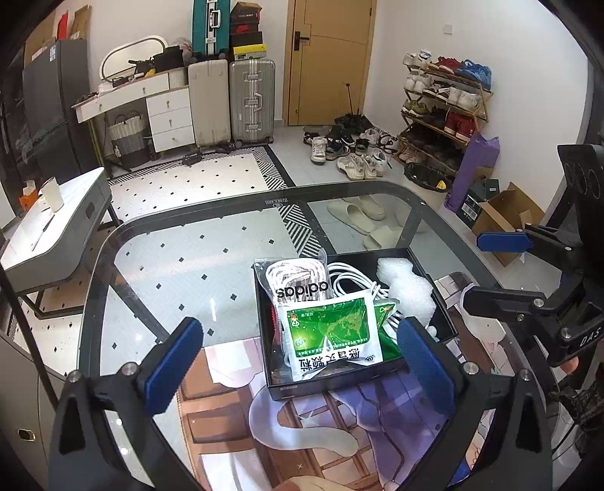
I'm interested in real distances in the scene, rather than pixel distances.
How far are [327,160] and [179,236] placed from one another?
113.1cm

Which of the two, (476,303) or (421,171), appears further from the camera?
(421,171)

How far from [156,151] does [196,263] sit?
1.277 m

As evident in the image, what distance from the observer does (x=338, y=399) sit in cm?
19.3

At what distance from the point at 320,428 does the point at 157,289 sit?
80.7 centimetres

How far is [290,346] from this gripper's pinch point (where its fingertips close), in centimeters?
6.0

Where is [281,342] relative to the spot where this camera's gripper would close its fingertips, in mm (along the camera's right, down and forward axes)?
(-16, 39, 48)

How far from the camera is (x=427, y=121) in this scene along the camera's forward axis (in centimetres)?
129.3

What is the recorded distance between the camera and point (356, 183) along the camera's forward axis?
50.7 centimetres

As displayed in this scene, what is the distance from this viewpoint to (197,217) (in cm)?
40.8

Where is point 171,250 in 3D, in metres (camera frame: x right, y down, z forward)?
(-0.554, -0.003, 0.891)

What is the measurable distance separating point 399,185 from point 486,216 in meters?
0.965

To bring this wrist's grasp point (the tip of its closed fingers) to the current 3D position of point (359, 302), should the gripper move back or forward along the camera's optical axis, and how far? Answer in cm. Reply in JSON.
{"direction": "forward", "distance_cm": 6.1}

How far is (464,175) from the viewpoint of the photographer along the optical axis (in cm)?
111.8

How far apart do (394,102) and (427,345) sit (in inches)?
94.26

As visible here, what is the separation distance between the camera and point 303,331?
17.8 cm

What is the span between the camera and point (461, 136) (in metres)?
1.074

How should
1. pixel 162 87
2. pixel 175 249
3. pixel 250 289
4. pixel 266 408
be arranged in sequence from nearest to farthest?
1. pixel 266 408
2. pixel 250 289
3. pixel 175 249
4. pixel 162 87

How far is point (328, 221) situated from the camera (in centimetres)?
108.4

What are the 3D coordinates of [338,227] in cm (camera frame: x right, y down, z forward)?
(17.4, -10.5, 105.3)

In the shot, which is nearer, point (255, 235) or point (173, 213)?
point (173, 213)

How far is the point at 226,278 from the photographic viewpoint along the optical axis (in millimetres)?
818

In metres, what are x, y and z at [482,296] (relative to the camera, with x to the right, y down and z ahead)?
(0.104, 0.026, 0.101)

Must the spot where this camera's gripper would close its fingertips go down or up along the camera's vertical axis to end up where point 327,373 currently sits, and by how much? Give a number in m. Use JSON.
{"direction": "down", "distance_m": 0.065}

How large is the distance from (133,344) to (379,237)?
41.33 inches

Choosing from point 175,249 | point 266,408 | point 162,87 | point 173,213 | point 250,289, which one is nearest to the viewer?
point 266,408

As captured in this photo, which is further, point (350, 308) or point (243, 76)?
point (243, 76)
